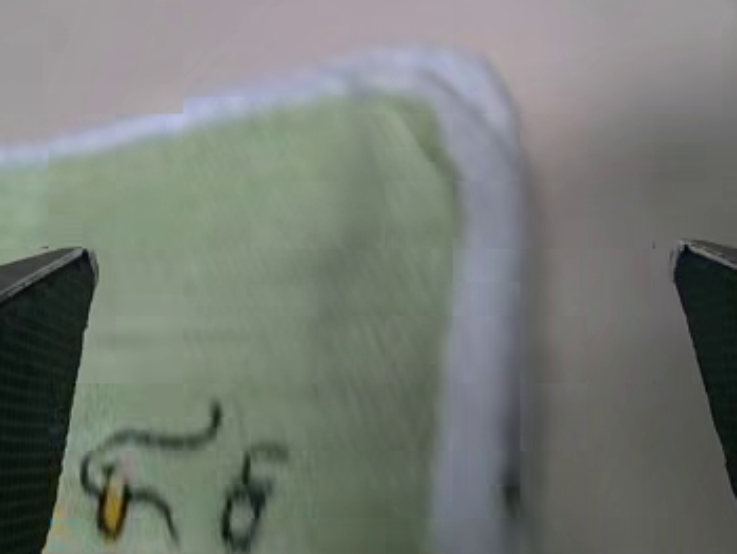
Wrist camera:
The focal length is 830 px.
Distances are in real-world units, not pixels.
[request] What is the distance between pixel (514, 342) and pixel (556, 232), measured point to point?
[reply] 0.9 inches.
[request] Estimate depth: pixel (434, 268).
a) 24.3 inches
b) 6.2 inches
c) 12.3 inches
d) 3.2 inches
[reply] b
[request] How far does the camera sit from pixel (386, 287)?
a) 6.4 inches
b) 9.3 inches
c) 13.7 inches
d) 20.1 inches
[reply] a
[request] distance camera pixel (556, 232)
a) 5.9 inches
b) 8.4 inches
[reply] a
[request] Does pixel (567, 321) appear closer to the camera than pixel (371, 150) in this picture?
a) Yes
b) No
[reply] a
